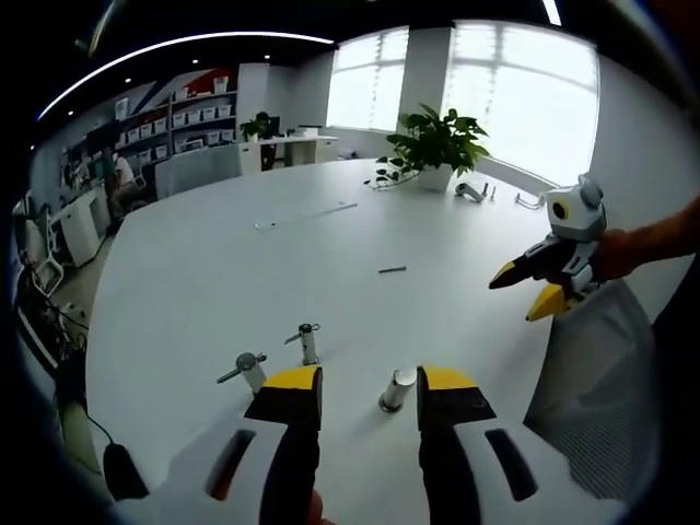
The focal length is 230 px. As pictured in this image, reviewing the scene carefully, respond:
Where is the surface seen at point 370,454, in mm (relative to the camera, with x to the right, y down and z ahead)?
(3, 172, 160)

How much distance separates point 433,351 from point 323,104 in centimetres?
468.7

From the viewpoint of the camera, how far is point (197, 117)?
9.561ft

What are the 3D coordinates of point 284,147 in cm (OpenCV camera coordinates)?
(-141.0, -207.4, 343.4)

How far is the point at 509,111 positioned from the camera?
64.09 inches

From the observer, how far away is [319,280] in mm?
360

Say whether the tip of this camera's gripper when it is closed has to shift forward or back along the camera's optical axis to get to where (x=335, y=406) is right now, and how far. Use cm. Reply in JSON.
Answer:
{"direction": "forward", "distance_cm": 8.5}

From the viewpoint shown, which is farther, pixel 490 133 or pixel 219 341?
pixel 490 133

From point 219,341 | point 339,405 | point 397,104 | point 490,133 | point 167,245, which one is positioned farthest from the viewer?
point 397,104

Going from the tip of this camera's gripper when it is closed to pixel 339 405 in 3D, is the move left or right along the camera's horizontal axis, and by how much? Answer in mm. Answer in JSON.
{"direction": "left", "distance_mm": 31}

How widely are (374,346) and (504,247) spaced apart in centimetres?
47.8

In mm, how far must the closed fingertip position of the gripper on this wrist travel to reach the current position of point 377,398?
124

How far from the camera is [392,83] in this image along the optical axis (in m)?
2.485

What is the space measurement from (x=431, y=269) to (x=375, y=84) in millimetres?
3547

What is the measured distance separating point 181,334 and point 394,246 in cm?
41.4

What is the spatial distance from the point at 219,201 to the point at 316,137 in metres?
2.869

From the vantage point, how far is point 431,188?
0.889 meters

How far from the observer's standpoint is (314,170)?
1.013 m

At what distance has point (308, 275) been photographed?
14.46 inches

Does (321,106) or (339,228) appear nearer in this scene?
(339,228)

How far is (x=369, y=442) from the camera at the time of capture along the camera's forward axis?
0.171 m

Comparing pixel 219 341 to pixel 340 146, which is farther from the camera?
pixel 340 146

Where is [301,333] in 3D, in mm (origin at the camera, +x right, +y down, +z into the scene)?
(-60, 61, 201)

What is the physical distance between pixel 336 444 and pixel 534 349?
306 millimetres

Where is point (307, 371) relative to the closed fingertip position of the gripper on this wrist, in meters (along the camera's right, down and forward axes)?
(-0.031, -0.009, -0.017)

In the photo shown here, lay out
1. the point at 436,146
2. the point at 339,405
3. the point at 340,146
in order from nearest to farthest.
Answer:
the point at 339,405 < the point at 436,146 < the point at 340,146

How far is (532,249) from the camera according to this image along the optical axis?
0.854 feet
